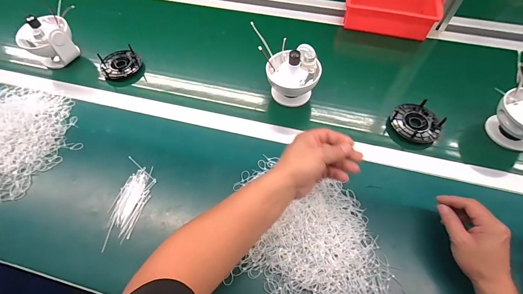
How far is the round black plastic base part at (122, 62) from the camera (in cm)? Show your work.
Edge pixels: (99, 70), (140, 57)
Real size ≈ 11.0 cm
Size in the image = √((140 - 99)² + (70 - 57)²) = 43 px
Focal length ≈ 270 px
Distance from the camera = focal length · real size / size in the image = 270 · 11.0 / 43 = 69.1 cm
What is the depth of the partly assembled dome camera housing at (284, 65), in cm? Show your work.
Edge pixels: (252, 20), (276, 102)
Real size ≈ 19.1 cm
Size in the image = √((276 - 252)² + (102 - 20)²) = 85 px
Distance from the camera = focal length · real size / size in the image = 270 · 19.1 / 85 = 60.7 cm
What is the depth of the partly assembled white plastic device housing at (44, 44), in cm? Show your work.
Edge pixels: (15, 42), (73, 42)
Real size ≈ 14.5 cm
Size in the image = 73 - 15 = 58 px
Distance from the camera = focal length · real size / size in the image = 270 · 14.5 / 58 = 67.5 cm
